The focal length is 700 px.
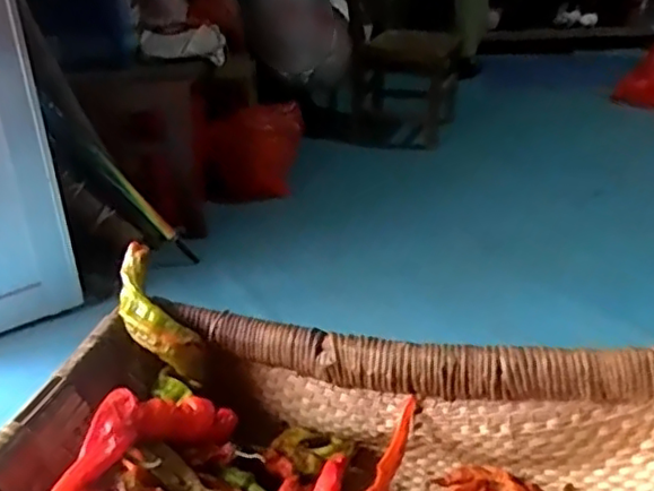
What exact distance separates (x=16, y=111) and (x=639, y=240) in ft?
5.657

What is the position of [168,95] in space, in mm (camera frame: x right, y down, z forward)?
(-366, -347, 1603)

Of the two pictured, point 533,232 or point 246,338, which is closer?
point 246,338

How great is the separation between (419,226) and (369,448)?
5.556ft

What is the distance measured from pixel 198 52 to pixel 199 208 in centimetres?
40.9

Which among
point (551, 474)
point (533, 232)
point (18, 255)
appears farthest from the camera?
point (533, 232)

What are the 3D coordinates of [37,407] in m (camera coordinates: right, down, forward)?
(-0.223, 0.125, 0.529)

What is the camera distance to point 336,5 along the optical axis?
2288mm

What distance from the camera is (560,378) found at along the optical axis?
54.9cm

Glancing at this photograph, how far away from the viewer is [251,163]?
1.957 metres

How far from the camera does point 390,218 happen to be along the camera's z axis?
2.307m

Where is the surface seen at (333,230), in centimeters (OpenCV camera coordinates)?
(2.0, -4.7, 213.3)

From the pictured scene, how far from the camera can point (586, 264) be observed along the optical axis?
2.047m

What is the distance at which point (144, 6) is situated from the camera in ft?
5.526

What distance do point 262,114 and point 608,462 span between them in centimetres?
148.7

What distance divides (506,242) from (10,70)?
154.4 centimetres

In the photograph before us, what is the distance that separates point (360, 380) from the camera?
59.1 cm

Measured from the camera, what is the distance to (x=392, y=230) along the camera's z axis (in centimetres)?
224.7

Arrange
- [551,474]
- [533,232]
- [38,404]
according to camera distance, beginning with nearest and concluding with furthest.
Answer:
[38,404]
[551,474]
[533,232]

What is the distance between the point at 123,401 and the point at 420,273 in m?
1.549

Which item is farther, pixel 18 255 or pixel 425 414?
pixel 18 255

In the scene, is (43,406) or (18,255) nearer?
(43,406)

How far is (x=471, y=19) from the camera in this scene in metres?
2.797
